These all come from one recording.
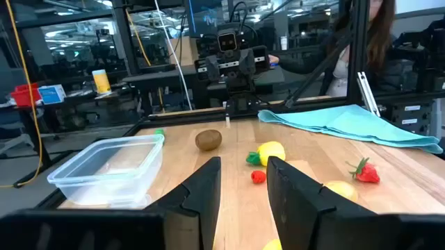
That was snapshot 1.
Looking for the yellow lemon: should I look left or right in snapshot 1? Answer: Right.
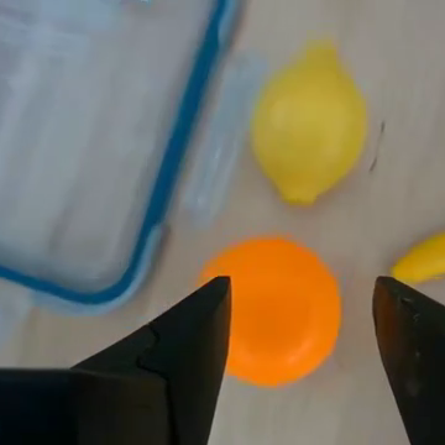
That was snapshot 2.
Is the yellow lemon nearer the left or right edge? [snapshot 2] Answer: Right.
